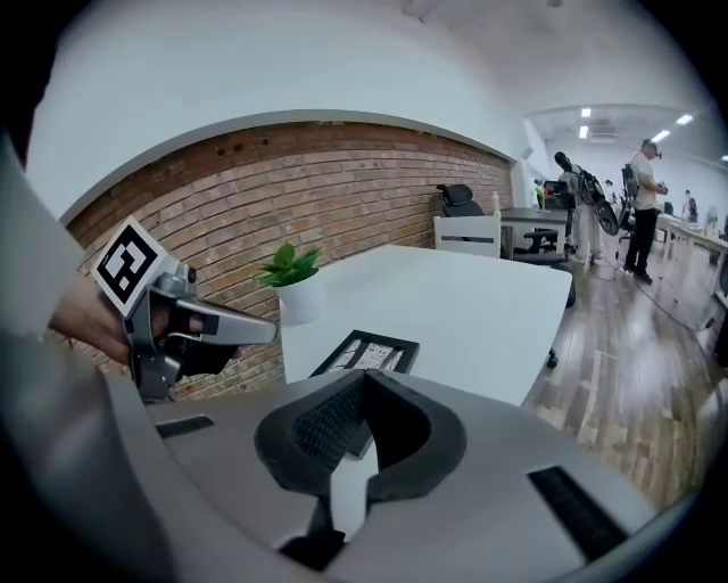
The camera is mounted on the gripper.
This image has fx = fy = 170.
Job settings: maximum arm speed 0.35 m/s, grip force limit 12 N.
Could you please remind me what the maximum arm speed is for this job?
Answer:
The maximum arm speed is 0.35 m/s.
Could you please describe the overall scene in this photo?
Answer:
This is a wide-angle view inside a bright workspace, with a gripper in the foreground and a white table holding a potted plant and a dark-framed item. A brick wall runs behind the table, and a second gripper-like device with a black-and-white marker is at the left. On the right, a few people stand in a larger room with a wood-look floor.
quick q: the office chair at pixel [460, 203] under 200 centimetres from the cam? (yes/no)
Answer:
yes
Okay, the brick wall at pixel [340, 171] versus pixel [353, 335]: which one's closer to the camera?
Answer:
Looks like pixel [353, 335].
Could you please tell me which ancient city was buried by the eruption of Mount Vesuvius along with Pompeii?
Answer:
Herculaneum
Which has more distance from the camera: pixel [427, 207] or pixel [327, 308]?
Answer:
Probably pixel [427, 207].
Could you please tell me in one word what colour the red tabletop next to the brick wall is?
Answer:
White
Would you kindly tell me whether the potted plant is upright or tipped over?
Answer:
It is upright.
